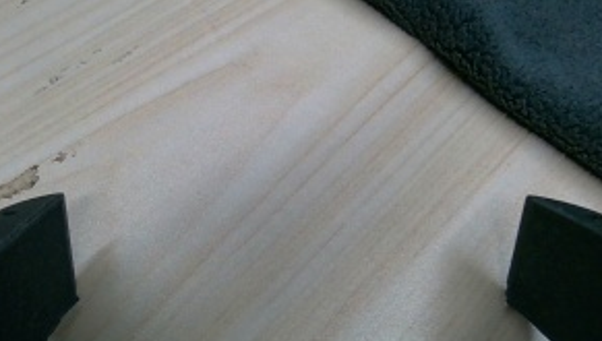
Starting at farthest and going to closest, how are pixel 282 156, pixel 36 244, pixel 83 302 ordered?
pixel 282 156 > pixel 83 302 > pixel 36 244

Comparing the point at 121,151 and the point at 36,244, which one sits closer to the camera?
the point at 36,244

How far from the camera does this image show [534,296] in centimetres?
8.5

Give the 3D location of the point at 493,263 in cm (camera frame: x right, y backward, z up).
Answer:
(4.3, -10.6, -2.1)

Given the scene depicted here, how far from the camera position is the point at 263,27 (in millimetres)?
133

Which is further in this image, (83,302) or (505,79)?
(505,79)

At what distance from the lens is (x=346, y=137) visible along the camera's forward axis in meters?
0.118

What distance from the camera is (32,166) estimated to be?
10.5 centimetres

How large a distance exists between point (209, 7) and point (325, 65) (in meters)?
0.040

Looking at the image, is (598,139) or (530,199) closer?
(530,199)

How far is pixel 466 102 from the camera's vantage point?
0.417 ft

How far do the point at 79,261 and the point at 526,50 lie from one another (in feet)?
0.416

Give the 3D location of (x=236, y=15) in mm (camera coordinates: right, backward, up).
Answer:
(-20, -135, 47)

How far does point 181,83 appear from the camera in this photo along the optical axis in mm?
121

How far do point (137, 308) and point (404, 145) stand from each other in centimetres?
7.6

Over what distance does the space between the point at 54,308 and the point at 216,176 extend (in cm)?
4.7

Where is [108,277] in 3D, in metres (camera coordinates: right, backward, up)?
(-0.043, -0.095, -0.024)

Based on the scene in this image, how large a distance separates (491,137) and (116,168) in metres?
0.096

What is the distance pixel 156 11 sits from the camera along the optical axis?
0.133 m

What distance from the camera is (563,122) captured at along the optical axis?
121mm

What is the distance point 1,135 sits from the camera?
0.108 meters

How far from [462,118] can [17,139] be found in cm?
11.6

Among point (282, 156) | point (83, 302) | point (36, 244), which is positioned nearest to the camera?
point (36, 244)
